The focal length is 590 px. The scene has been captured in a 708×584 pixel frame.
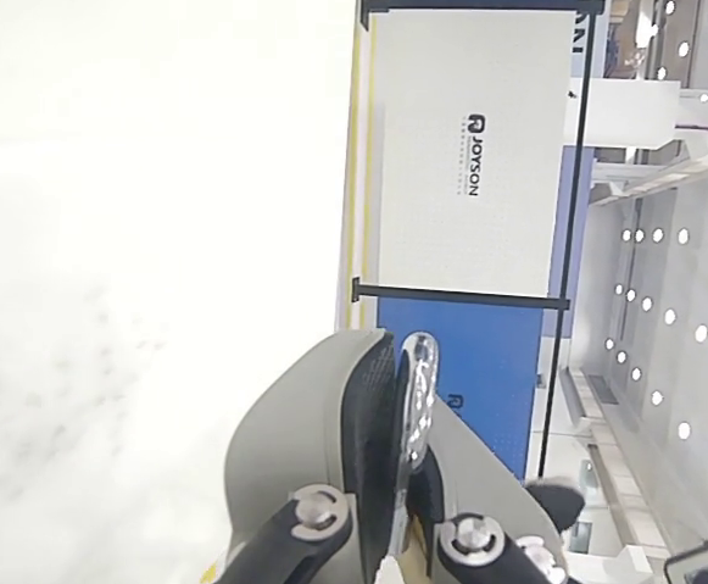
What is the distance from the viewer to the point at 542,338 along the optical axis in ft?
9.796

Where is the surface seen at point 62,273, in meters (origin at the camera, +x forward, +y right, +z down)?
(0.277, -0.131, -0.008)

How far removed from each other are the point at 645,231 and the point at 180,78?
1228.4 centimetres

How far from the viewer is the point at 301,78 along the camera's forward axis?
0.542m

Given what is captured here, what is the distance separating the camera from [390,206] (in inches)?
124.89

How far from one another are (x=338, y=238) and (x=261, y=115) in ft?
0.797

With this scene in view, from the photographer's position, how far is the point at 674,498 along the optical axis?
364.27 inches

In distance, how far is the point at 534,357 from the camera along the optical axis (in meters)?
3.066

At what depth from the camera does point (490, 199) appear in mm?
3022

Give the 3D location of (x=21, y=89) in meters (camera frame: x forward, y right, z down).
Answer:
(0.252, -0.131, -0.079)

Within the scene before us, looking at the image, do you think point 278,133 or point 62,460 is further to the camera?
point 278,133

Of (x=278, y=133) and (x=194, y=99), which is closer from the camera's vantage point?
(x=194, y=99)

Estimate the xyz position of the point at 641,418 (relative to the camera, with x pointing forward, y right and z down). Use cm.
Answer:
(1033.9, 543.4, 233.7)

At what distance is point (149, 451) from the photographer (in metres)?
0.349

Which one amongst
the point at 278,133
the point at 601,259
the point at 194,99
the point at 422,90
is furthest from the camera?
the point at 601,259

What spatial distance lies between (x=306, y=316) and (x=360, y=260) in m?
2.659

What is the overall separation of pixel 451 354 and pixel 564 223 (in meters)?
0.899

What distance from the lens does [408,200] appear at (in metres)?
3.140

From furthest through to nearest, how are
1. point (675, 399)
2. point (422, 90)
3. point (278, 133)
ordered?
point (675, 399), point (422, 90), point (278, 133)

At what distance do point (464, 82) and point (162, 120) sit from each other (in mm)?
2850

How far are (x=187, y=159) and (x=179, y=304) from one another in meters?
0.086

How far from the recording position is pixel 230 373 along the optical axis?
451 millimetres

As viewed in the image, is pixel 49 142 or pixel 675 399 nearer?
pixel 49 142
